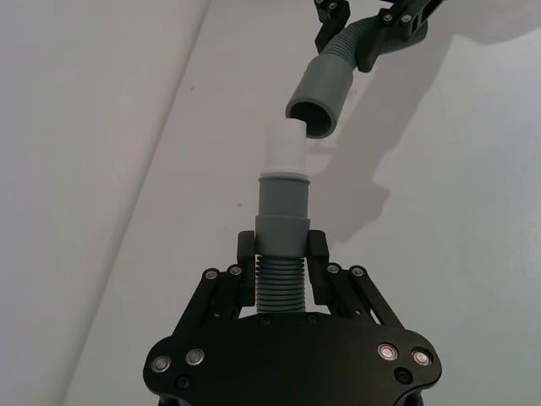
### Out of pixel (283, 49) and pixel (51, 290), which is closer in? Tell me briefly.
Should be pixel (51, 290).

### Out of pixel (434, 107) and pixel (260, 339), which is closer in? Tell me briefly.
Should be pixel (260, 339).

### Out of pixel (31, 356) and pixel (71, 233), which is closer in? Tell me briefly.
Should be pixel (31, 356).

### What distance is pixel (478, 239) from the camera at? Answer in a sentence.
That's 26.8 cm.

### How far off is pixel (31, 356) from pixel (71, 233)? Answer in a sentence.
I'd say 13.0 cm.

